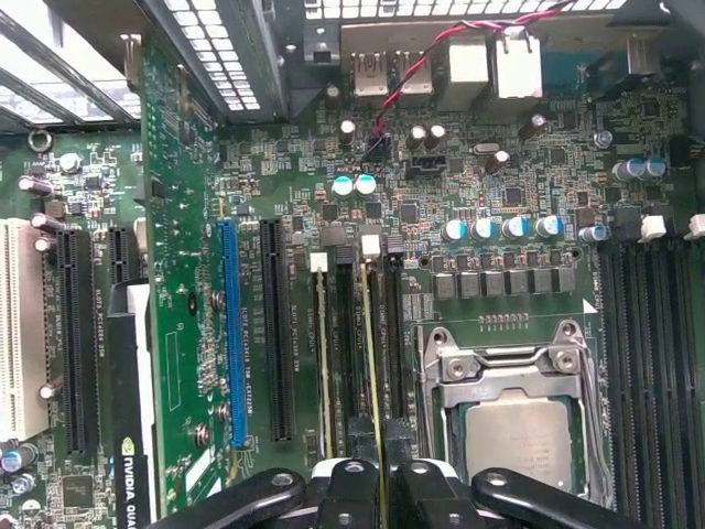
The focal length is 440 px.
Give me the depth of the CPU socket at (518, 431).
A. 7.0 inches
B. 15.3 inches
C. 4.8 inches
D. 10.4 inches
-> A
camera to the spot at pixel (498, 63) distance pls
A. 3.2 inches
B. 12.6 inches
C. 6.3 inches
D. 1.6 inches
-> C
The spot at pixel (530, 243) or the spot at pixel (262, 508): which one is farther away from the camera?
A. the spot at pixel (262, 508)
B. the spot at pixel (530, 243)
-> B
I'd like to know the distance between the CPU socket at (518, 431) and the spot at pixel (127, 136).
A. 8.1 inches
B. 4.5 inches
-> A
How far is the spot at pixel (452, 265) to the spot at pixel (530, 243)?
A. 0.9 inches
B. 0.6 inches
C. 1.4 inches
D. 0.4 inches
-> C
The spot at pixel (696, 143) to the spot at pixel (509, 274), how far?
A. 10.2 inches
B. 2.4 inches
C. 3.9 inches
D. 6.3 inches
-> C
I'd like the distance from the camera to the spot at pixel (509, 274).
A. 12.5 inches
B. 7.2 inches
-> B
